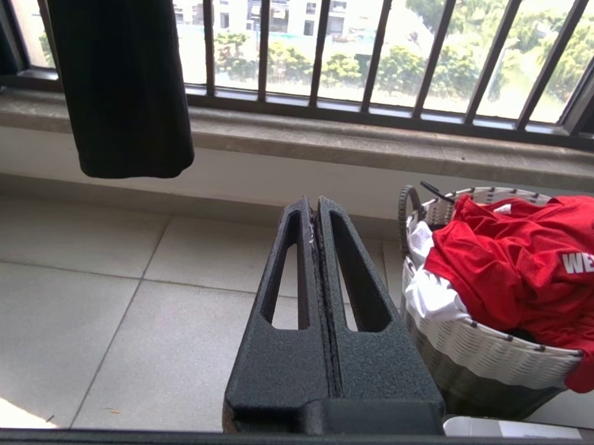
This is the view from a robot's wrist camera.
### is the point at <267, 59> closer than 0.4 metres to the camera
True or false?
false

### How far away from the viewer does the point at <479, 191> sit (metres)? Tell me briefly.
The point at <479, 191> is at a depth of 0.750 metres.

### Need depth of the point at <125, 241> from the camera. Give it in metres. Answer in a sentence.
The distance from the camera to the point at <125, 241> is 0.987 metres.

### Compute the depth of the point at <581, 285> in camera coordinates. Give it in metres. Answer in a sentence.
Along the camera's viewing axis, the point at <581, 285> is 0.550 metres out.

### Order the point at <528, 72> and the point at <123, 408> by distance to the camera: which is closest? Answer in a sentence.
Between the point at <528, 72> and the point at <123, 408>, the lens is nearest to the point at <123, 408>.

